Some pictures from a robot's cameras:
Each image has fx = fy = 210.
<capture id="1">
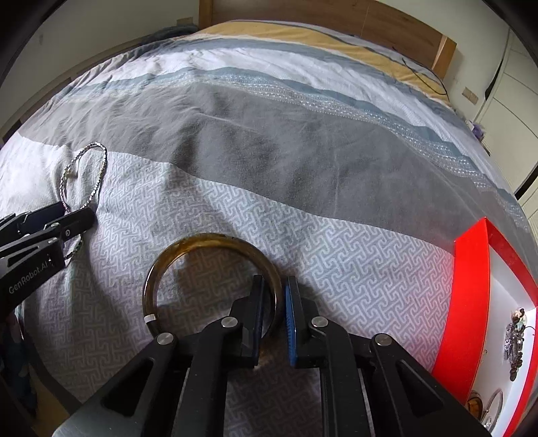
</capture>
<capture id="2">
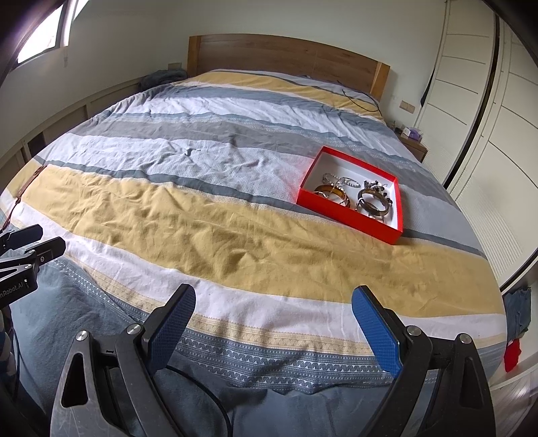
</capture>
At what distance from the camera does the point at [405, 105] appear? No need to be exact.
Around 1452 millimetres
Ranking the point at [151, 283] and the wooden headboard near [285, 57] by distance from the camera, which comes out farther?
The wooden headboard near [285, 57]
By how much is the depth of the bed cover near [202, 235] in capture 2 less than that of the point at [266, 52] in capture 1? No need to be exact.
137 millimetres
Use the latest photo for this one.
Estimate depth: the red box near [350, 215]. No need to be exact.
Around 339 millimetres
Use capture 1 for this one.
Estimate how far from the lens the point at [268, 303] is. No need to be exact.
Around 99 millimetres
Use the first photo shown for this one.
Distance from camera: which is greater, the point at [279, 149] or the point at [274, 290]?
The point at [279, 149]
